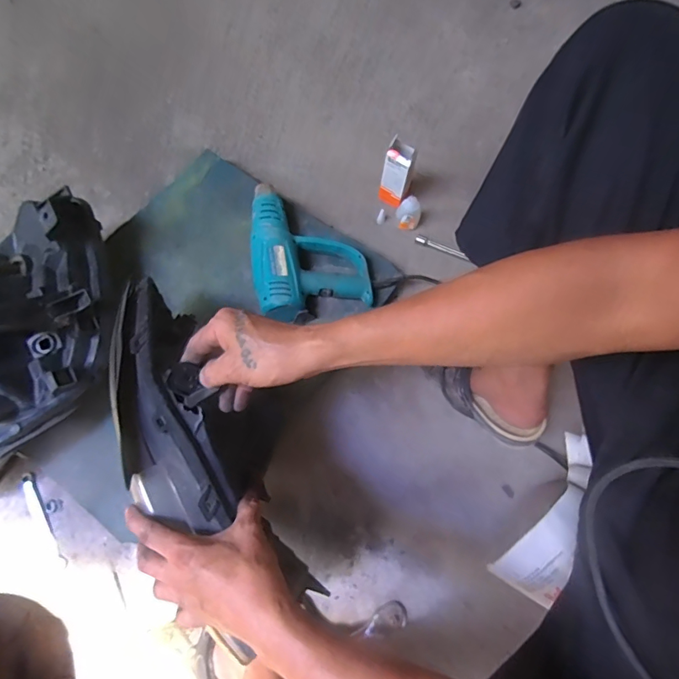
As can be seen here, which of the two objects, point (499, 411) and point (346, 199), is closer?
point (499, 411)

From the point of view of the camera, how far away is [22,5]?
3.214 feet

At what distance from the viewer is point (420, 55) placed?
0.941 meters

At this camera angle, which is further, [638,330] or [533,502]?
[533,502]

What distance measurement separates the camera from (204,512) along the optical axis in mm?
393

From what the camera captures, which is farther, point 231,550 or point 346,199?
point 346,199

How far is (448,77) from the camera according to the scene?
3.046 ft

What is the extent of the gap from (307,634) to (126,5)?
1.230 meters

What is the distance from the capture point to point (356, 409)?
710mm

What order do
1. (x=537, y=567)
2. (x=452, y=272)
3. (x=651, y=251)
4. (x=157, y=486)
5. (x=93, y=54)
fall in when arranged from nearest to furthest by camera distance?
1. (x=651, y=251)
2. (x=157, y=486)
3. (x=537, y=567)
4. (x=452, y=272)
5. (x=93, y=54)

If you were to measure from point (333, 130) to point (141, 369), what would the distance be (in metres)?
0.667

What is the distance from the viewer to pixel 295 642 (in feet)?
1.032

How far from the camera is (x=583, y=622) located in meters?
0.376

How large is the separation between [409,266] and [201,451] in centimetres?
53.8

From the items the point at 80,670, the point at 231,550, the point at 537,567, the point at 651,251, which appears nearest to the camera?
the point at 651,251

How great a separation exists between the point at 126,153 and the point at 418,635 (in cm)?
97.5

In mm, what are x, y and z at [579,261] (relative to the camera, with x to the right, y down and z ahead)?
(162, -53, 293)

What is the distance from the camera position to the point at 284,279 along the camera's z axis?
2.185 feet

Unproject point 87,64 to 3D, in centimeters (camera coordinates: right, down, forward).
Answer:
(-53.3, -58.2, 91.8)

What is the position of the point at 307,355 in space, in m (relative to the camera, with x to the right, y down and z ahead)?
(-0.027, 0.013, 0.359)

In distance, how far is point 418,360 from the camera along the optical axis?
0.356 meters

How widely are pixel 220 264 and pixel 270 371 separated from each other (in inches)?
17.31

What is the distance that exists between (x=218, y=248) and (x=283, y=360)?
46.1 centimetres
